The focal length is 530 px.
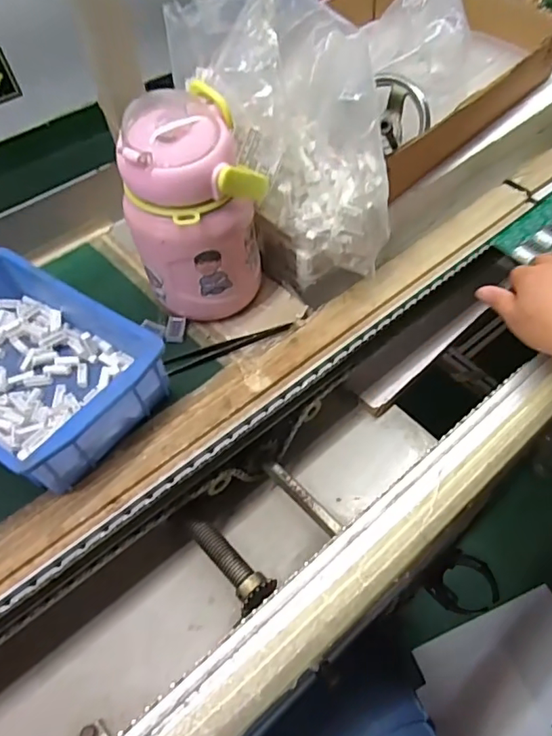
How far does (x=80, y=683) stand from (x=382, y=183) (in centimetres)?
47.8

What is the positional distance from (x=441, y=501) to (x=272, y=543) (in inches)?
6.99

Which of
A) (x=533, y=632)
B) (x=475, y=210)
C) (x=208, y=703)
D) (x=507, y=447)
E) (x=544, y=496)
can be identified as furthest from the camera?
(x=544, y=496)

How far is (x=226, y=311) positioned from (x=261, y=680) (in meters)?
0.303

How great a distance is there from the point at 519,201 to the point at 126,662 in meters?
0.604

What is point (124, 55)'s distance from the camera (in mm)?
592

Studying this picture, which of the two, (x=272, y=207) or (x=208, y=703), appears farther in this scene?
(x=272, y=207)

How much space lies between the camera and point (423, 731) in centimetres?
45.4

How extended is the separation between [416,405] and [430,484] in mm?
900

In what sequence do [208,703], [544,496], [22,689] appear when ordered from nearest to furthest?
[208,703]
[22,689]
[544,496]

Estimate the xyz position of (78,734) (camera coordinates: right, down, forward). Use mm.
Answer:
(-152, 291, 411)

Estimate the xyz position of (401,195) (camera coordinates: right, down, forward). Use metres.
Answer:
(0.131, -0.170, 0.536)

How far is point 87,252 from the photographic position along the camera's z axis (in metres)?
0.580

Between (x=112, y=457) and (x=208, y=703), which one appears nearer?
(x=208, y=703)

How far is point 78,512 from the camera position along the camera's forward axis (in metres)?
0.401

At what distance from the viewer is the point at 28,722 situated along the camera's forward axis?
1.373 ft

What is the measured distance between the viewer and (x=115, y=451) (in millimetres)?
427

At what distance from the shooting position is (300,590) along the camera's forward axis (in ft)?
1.145

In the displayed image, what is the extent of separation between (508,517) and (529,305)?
2.648ft

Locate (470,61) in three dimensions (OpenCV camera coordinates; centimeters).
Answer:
(24.5, -37.3, 66.2)

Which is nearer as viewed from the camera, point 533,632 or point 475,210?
point 475,210

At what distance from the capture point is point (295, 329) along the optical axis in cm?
48.3

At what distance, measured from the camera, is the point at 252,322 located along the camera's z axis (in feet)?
1.627
